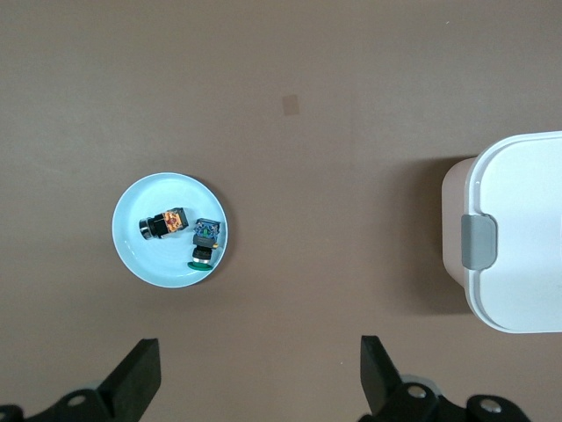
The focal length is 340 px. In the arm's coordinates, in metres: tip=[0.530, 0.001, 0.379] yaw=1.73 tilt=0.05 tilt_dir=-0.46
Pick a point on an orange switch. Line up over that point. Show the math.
Orange switch: at (164, 223)
Where the gripper would land: (285, 221)
Offset right in the picture ≈ -0.184 m
Offset up in the picture ≈ 0.005 m
Picture right, in the arm's axes = (cos(yaw), sin(yaw)) = (cos(1.73), sin(1.73)) = (-0.159, 0.987)
Picture up, in the arm's axes = (-sin(yaw), cos(yaw)) = (-0.987, -0.159)
Move = offset right × picture right + offset up × picture up = -0.184 × (-0.159, 0.987) + 0.005 × (-0.987, -0.159) = (0.024, -0.182) m
Target = tip + move = (0.530, 0.001) + (0.024, -0.182) = (0.554, -0.181) m
Length of the move = √(0.024² + (-0.182)²) = 0.184 m
Lined up already (within 0.02 m)? 0.184 ≥ 0.02, so no
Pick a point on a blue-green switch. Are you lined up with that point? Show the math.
Blue-green switch: at (205, 240)
Where the gripper would land: (285, 221)
Offset right in the picture ≈ -0.123 m
Offset up in the picture ≈ -0.022 m
Picture right, in the arm's axes = (cos(yaw), sin(yaw)) = (cos(1.73), sin(1.73)) = (-0.159, 0.987)
Picture up, in the arm's axes = (-sin(yaw), cos(yaw)) = (-0.987, -0.159)
Move = offset right × picture right + offset up × picture up = -0.123 × (-0.159, 0.987) + (-0.022) × (-0.987, -0.159) = (0.041, -0.118) m
Target = tip + move = (0.530, 0.001) + (0.041, -0.118) = (0.571, -0.117) m
Length of the move = √(0.041² + (-0.118)²) = 0.125 m
Lined up (within 0.02 m)? 0.125 ≥ 0.02, so no
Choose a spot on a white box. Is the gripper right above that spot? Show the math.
White box: at (518, 229)
Where the gripper would land: (285, 221)
Offset right in the picture ≈ 0.273 m
Offset up in the picture ≈ 0.010 m (measured in the arm's xy plane; from this camera angle, the point appears below the landing spot)
Picture right, in the arm's axes = (cos(yaw), sin(yaw)) = (cos(1.73), sin(1.73)) = (-0.159, 0.987)
Picture up, in the arm's axes = (-sin(yaw), cos(yaw)) = (-0.987, -0.159)
Move = offset right × picture right + offset up × picture up = 0.273 × (-0.159, 0.987) + 0.010 × (-0.987, -0.159) = (-0.053, 0.268) m
Target = tip + move = (0.530, 0.001) + (-0.053, 0.268) = (0.477, 0.269) m
Length of the move = √((-0.053)² + 0.268²) = 0.273 m
Lined up (within 0.02 m)? 0.273 ≥ 0.02, so no
